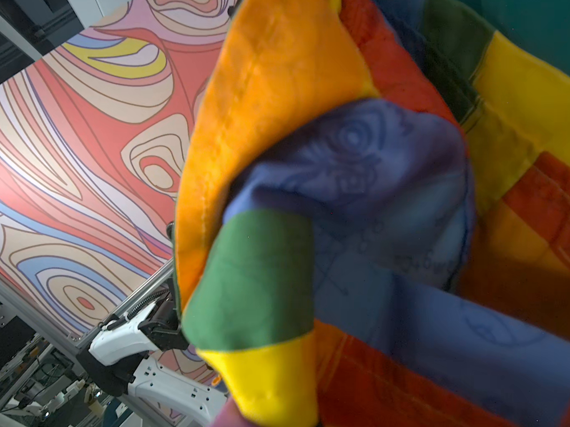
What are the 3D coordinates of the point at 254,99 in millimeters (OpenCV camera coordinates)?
(-7, -25, 65)

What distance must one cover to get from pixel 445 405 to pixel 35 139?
34.62 inches

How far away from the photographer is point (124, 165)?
0.725m

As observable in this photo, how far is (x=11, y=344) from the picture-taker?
0.713 metres

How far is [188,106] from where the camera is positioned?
774 mm

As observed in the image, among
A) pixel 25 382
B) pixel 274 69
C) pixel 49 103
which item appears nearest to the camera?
pixel 274 69

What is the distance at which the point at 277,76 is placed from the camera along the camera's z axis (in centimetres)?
6.4

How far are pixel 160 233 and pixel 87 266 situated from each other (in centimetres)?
19.3

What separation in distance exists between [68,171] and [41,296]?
0.302 metres

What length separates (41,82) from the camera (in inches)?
25.06

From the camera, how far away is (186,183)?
0.245ft

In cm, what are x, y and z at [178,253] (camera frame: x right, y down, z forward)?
(-3.3, 1.1, 8.4)

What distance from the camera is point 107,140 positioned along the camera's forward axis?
70.3cm

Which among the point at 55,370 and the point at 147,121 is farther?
the point at 55,370

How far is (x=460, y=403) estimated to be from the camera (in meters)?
0.075

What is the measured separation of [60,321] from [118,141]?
1.512 ft

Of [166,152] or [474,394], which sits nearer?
[474,394]

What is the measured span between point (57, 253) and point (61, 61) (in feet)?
1.437

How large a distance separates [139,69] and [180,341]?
0.650m

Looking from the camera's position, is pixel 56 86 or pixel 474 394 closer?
pixel 474 394

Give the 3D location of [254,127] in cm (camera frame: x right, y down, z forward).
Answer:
(-0.7, -1.9, 6.7)

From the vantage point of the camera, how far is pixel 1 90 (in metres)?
0.608

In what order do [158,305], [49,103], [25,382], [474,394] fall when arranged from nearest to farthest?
[474,394] → [158,305] → [49,103] → [25,382]
